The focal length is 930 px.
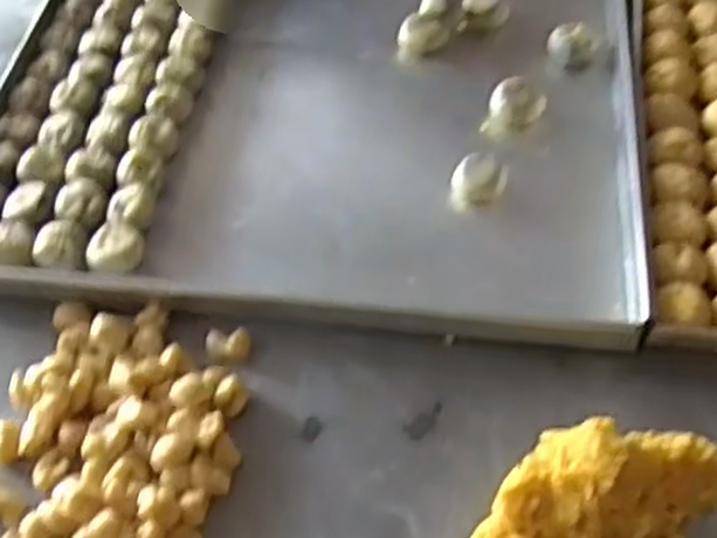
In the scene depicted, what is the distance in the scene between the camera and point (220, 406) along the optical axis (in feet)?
1.902

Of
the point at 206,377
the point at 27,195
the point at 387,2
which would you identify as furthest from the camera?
the point at 387,2

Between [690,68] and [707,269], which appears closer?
[707,269]

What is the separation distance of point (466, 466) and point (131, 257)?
0.276 meters

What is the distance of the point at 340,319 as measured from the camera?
63.9 centimetres

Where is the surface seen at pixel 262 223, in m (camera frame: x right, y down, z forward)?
(-0.071, -0.033, 0.686)

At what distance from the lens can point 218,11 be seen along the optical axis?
841mm

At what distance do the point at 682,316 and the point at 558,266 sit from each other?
0.095m

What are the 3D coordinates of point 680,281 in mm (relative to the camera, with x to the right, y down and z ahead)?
(208, 9, 619)

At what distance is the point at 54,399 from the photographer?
570mm

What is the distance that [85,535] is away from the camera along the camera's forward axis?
20.11 inches

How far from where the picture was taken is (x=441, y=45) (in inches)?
32.01

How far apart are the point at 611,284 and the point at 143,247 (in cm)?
32.9

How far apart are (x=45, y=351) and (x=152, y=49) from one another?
304 millimetres

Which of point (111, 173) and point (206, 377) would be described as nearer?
point (206, 377)

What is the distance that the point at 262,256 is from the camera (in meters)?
0.667

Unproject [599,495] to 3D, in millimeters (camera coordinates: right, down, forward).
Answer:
(130, 123, 504)

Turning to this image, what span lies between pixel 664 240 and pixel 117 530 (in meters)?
0.407

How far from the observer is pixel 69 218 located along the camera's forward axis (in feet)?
2.195

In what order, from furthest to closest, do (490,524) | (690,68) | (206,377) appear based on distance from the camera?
1. (690,68)
2. (206,377)
3. (490,524)

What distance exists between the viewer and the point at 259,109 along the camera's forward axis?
763 millimetres

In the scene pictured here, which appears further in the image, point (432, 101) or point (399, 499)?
point (432, 101)

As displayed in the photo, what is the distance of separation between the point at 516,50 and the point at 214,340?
389mm
